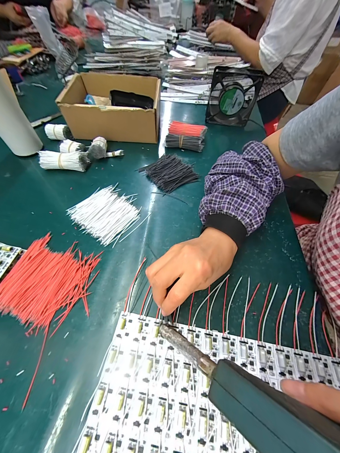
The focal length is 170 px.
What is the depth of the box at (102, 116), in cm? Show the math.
Opposite edges: (55, 102), (159, 108)
Real size ≈ 27.0 cm
Size in the image = √((159 − 55)² + (108 − 102)²) = 104 px
Depth = focal length × real size / size in the image = 170 × 27.0 / 104 = 44.1 cm
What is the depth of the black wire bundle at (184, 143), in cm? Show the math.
Opposite edges: (165, 140), (204, 145)
Real size ≈ 9.9 cm
Size in the image = √((204 − 165)² + (145 − 140)²) = 39 px
Depth = focal length × real size / size in the image = 170 × 9.9 / 39 = 43.2 cm
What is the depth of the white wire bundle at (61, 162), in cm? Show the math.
Opposite edges: (38, 160), (90, 162)
Real size ≈ 11.2 cm
Size in the image = √((90 − 38)² + (162 − 160)²) = 52 px
Depth = focal length × real size / size in the image = 170 × 11.2 / 52 = 36.6 cm
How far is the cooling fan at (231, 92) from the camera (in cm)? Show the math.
Opposite edges: (240, 68), (229, 126)
Real size ≈ 15.6 cm
Size in the image = √((240 − 229)² + (126 − 68)²) = 59 px
Depth = focal length × real size / size in the image = 170 × 15.6 / 59 = 44.9 cm
